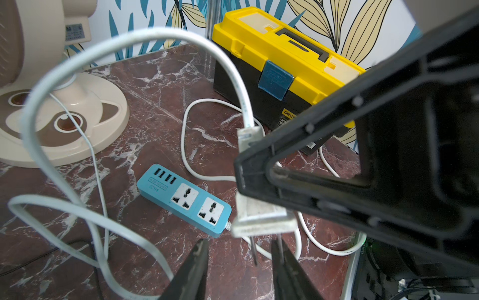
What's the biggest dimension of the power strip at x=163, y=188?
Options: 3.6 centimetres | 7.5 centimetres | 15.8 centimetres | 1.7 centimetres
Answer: 15.8 centimetres
